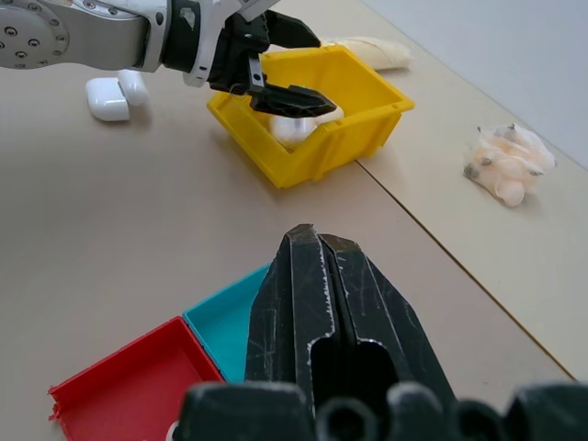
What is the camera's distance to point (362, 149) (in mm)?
392

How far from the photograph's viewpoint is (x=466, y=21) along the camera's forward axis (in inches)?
24.01

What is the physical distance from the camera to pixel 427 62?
0.660 metres

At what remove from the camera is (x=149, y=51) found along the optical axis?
25.9cm

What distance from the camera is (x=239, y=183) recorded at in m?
0.339

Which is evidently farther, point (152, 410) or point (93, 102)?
point (93, 102)

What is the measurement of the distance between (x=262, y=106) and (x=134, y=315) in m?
0.193

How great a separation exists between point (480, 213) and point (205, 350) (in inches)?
13.59

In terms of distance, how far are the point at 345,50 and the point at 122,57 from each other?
0.828 feet

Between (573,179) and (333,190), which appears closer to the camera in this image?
(333,190)

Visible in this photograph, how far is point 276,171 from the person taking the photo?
0.320 m

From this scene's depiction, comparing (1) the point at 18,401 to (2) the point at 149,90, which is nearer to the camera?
(1) the point at 18,401

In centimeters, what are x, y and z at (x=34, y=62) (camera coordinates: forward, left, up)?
(23.8, 16.9, 10.5)

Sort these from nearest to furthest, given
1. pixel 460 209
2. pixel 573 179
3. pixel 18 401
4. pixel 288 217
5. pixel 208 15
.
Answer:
1. pixel 18 401
2. pixel 208 15
3. pixel 288 217
4. pixel 460 209
5. pixel 573 179

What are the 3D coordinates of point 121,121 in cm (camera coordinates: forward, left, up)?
(35.2, 16.3, 9.6)

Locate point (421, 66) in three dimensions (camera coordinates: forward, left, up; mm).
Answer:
(642, -236, 274)

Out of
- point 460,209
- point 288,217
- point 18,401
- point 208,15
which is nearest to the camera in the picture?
point 18,401

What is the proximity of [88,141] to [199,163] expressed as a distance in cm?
10.0

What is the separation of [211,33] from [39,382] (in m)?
0.241

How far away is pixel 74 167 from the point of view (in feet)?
0.990

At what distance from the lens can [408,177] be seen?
0.417 meters

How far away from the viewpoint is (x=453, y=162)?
463mm

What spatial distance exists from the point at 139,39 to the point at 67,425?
24.3 cm
